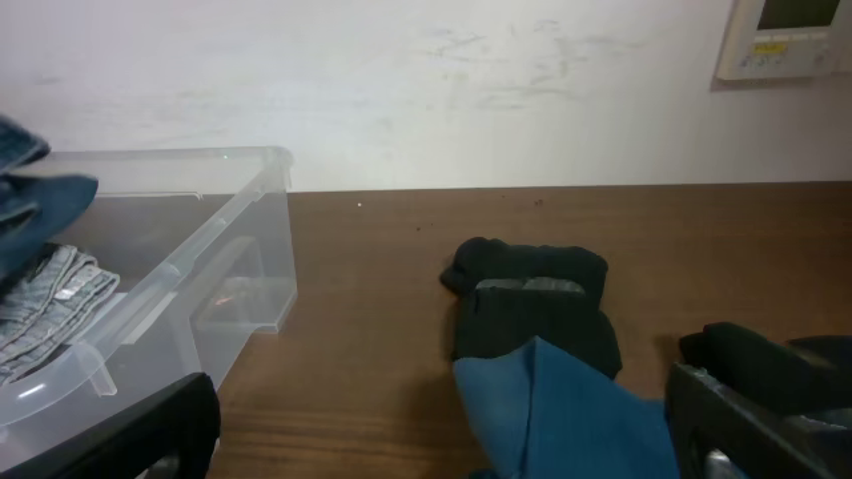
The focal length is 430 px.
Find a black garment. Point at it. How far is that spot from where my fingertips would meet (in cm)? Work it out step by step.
Where the fingertips would meet: at (421, 396), depth ≈ 9.5 cm
Black garment: at (489, 260), depth ≈ 40.3 cm
Ahead = object depth - fingertip depth = 40.3 - 9.5 = 30.8 cm
Right of the fingertips ≈ 6.3 cm
Down from the fingertips ≈ -1.4 cm
Straight-line distance = √(ahead² + right² + down²) = √(30.8² + 6.3² + (-1.4)²) = 31.5 cm
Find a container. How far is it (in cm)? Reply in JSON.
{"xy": [211, 257], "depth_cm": 26.0}
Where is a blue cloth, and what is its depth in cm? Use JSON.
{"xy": [561, 425], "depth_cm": 20.0}
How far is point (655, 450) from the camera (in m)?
0.192
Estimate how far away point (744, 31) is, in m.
0.491
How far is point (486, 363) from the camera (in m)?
0.231
